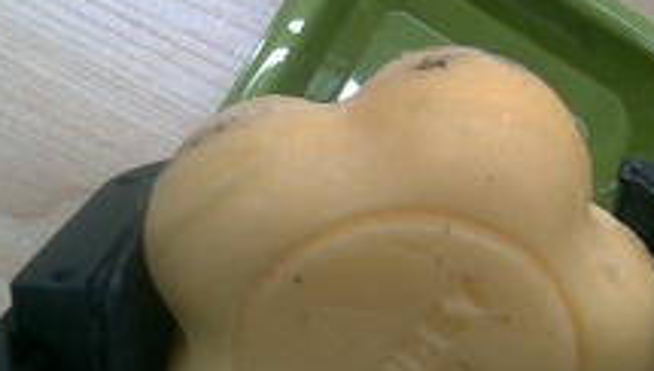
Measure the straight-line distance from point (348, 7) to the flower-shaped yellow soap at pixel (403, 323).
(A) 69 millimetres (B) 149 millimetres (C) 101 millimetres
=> C
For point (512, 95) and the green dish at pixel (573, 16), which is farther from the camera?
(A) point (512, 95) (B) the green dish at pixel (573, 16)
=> B
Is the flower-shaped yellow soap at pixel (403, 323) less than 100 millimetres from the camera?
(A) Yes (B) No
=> A
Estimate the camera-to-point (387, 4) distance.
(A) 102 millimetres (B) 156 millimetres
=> B
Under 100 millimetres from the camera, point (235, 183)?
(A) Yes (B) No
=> A
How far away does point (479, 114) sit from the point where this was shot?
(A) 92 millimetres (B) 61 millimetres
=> B
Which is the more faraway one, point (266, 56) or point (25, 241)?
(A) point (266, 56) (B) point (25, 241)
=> B
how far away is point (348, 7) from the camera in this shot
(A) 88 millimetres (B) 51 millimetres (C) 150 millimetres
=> C
